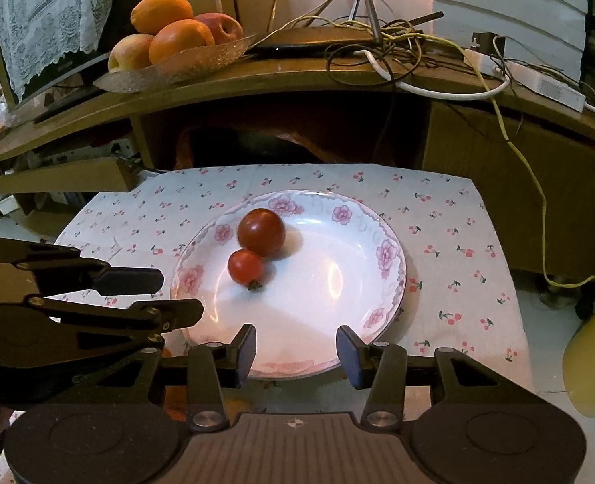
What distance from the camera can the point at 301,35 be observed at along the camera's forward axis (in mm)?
390

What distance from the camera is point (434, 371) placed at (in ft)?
0.25

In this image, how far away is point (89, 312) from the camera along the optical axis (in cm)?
10.2

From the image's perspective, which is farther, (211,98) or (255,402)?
(211,98)

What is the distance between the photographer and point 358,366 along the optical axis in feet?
0.30

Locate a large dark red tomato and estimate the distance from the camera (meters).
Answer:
(261, 231), 0.237 meters

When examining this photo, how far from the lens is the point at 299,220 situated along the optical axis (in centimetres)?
28.2

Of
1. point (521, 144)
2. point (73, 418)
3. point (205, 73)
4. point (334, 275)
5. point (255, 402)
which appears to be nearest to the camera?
point (73, 418)

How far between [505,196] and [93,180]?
2.043 feet

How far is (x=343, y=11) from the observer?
20.16 inches

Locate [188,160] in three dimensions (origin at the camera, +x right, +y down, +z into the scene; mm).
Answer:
(-171, -130, 433)

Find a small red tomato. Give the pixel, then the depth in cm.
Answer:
(246,267), 23.1 cm

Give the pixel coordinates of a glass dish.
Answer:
(199, 63)

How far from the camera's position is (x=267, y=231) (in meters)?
0.24

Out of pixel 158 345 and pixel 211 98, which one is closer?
pixel 158 345

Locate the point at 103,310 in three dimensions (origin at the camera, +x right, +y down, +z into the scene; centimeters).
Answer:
(-8.6, 2.9, 10.9)

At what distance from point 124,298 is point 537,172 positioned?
1.643 feet

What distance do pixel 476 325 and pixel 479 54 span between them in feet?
1.33

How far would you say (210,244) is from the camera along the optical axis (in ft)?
0.85

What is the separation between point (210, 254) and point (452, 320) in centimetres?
21.1
